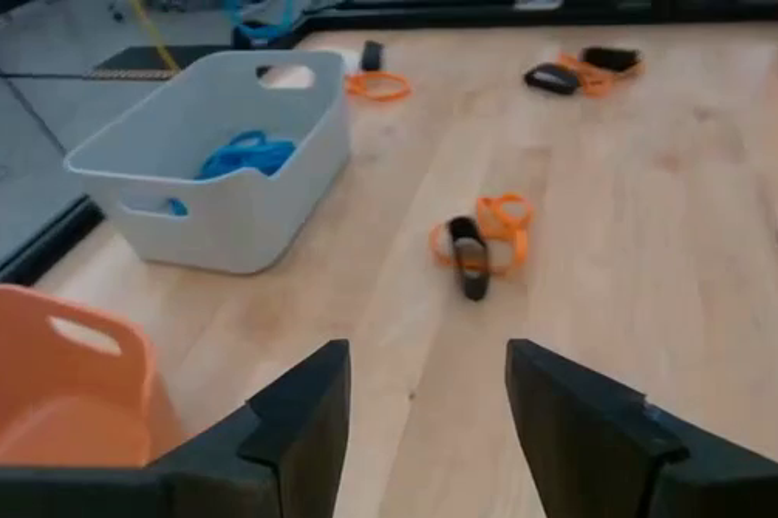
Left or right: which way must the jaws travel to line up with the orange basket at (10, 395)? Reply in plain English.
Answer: Left.
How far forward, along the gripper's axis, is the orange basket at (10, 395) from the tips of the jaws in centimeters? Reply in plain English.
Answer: Still 13.3 cm.
